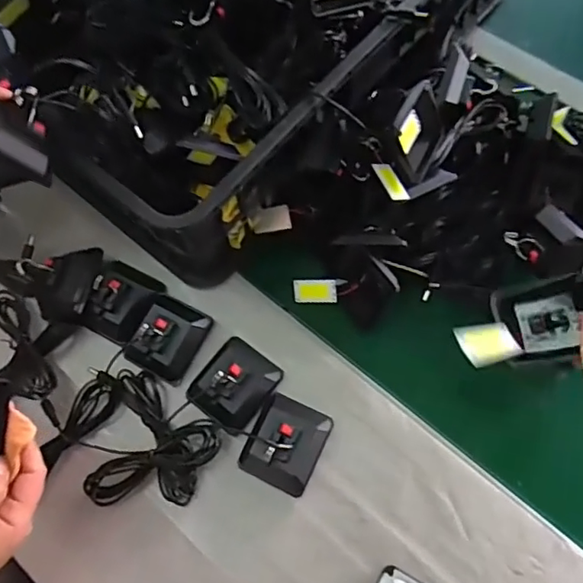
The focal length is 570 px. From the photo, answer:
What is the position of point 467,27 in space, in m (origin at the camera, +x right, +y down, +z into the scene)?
(0.224, -0.337, 0.722)

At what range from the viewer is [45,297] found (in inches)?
23.50

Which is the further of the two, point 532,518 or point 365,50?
point 365,50

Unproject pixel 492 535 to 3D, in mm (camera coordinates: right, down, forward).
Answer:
(177, 215, 499)

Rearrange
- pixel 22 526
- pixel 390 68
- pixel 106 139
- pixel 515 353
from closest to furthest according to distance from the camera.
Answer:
pixel 22 526
pixel 515 353
pixel 106 139
pixel 390 68

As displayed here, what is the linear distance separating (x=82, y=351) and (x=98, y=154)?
0.693 ft

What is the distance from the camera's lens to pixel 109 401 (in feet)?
1.835

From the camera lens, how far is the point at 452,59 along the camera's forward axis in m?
0.585

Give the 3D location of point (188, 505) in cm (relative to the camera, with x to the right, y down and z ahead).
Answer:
(-9.6, 19.9, 52.7)

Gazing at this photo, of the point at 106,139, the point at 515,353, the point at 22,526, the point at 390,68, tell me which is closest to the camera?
the point at 22,526

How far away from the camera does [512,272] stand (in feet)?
1.945

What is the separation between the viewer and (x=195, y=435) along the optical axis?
0.535 meters

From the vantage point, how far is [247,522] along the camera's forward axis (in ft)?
1.693

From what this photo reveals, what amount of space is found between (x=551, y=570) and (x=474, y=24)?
0.628 m

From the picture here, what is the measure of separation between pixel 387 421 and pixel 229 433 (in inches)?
5.94

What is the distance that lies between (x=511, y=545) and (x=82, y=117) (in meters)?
0.537

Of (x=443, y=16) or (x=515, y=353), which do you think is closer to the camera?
(x=515, y=353)

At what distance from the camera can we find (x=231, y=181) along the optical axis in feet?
1.674

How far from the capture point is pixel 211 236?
1.798 ft

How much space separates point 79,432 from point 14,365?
0.300ft

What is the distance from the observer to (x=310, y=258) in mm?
613

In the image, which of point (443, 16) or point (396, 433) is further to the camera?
point (443, 16)

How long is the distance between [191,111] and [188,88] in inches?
0.79
